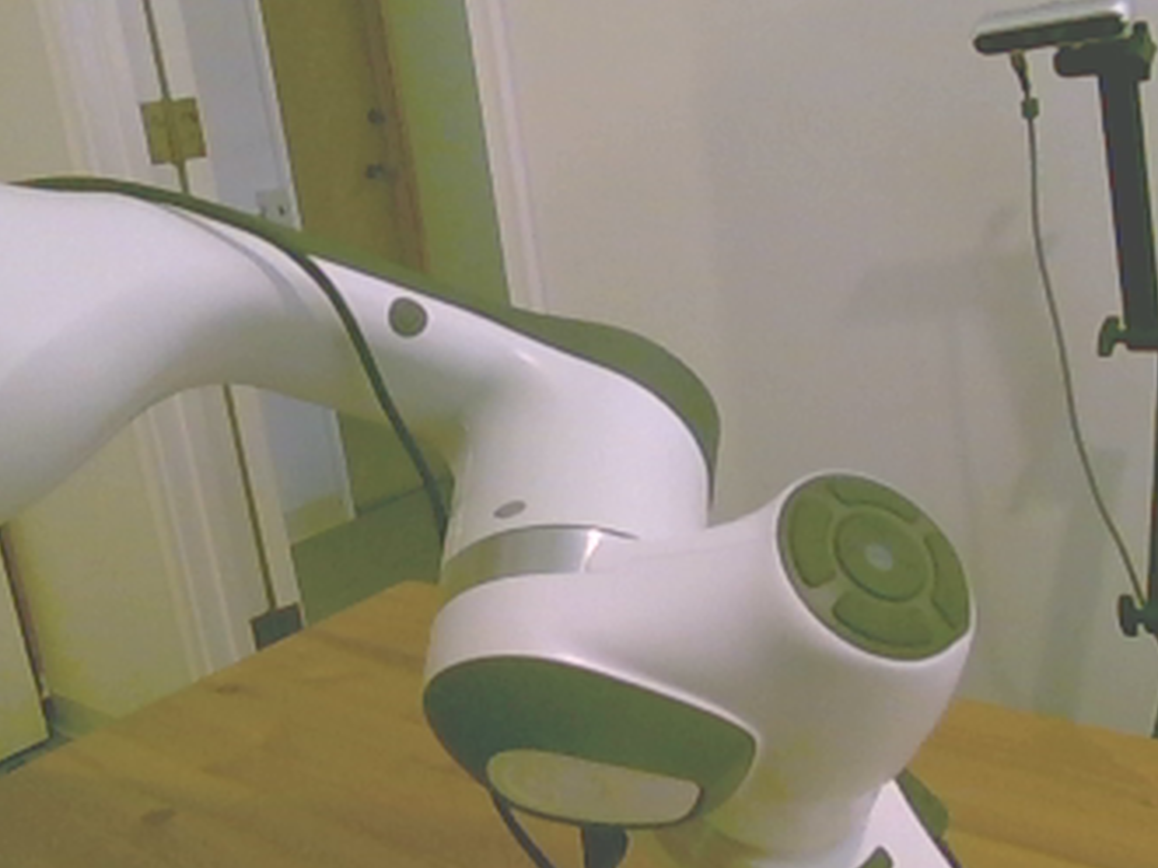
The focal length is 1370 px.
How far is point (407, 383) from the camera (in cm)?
49.0
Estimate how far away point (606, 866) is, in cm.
68.0
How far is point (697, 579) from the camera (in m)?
0.428
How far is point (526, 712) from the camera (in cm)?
42.5
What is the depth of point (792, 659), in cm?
41.8
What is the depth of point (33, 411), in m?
0.363
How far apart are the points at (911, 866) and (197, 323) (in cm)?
33.1
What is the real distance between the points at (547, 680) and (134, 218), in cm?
18.8
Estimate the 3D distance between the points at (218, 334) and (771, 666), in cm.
20.3
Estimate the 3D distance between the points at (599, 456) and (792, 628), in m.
0.097
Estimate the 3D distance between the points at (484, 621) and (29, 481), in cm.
14.2
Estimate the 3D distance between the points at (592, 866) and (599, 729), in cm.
29.0
